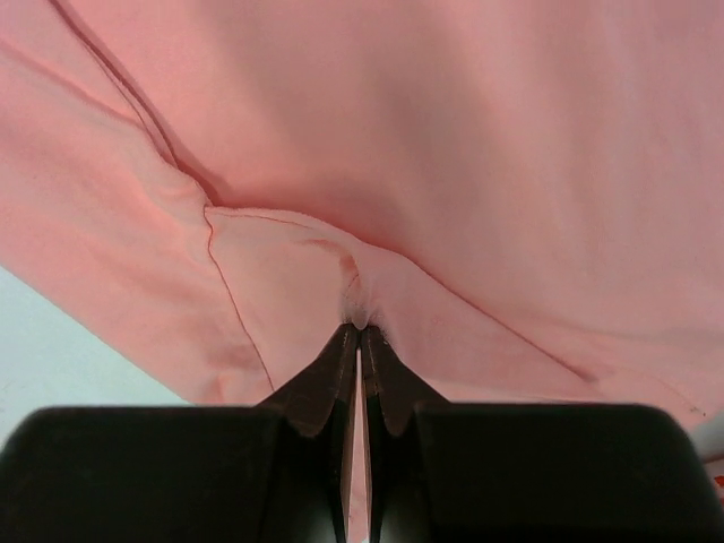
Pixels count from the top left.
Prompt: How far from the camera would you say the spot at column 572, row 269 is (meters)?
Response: 0.206 meters

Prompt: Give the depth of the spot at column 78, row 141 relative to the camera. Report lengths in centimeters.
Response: 15.3 centimeters

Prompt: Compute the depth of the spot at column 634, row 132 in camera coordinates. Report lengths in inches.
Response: 6.7 inches

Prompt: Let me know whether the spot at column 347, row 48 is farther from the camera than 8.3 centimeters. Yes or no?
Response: yes

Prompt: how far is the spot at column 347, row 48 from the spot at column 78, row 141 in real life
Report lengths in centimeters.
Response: 9.8 centimeters

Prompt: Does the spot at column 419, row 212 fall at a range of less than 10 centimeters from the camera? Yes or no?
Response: no

